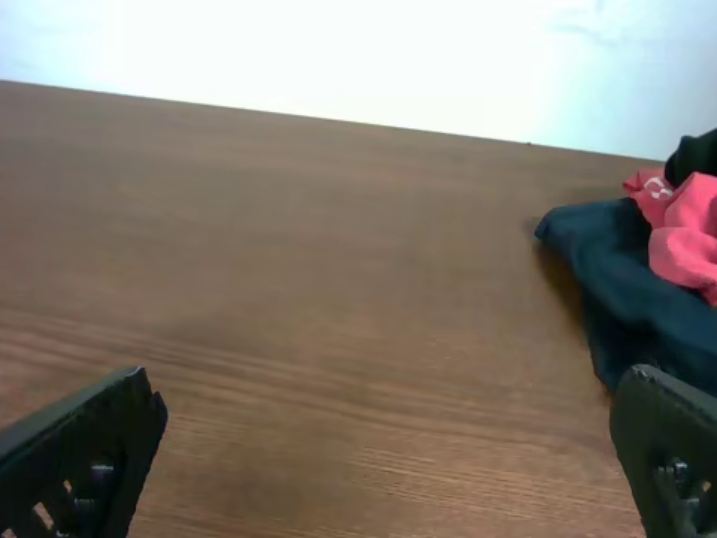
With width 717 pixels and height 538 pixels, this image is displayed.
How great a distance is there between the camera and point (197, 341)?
321 millimetres

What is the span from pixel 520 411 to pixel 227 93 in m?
0.520

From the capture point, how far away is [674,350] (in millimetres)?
262

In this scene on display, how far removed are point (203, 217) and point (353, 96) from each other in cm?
26.1

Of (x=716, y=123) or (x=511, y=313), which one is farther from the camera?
(x=716, y=123)

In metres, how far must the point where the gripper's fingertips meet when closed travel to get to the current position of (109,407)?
0.049

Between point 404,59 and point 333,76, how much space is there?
87 millimetres

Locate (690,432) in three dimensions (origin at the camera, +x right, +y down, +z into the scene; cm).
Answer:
(5.1, 2.5, 7.1)

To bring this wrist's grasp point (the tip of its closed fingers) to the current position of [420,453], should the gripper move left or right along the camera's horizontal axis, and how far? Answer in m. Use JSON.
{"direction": "right", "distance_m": 0.029}

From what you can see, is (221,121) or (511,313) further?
(221,121)

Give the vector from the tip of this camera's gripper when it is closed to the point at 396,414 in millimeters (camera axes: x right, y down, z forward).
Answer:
(18, 51, 188)

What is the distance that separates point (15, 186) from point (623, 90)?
2.063 feet

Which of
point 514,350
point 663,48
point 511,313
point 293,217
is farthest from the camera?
point 663,48

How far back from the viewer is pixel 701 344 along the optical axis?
0.837ft

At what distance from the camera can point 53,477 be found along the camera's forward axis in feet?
0.229

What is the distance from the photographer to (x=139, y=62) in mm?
610

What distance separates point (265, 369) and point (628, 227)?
0.294m

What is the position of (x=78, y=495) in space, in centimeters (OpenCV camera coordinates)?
(-4.5, 3.6, 7.9)

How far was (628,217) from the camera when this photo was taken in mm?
381

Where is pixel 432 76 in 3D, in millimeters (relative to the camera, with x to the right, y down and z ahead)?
(86, -223, 557)

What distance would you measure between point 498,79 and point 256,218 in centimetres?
32.3

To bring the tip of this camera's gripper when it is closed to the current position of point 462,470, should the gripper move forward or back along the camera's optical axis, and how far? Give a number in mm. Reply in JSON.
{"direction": "forward", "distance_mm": 161}

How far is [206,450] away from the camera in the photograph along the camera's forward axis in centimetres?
26.1

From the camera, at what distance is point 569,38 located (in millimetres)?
504

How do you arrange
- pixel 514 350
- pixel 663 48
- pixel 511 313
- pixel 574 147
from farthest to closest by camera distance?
1. pixel 574 147
2. pixel 663 48
3. pixel 511 313
4. pixel 514 350

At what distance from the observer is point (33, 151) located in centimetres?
51.3
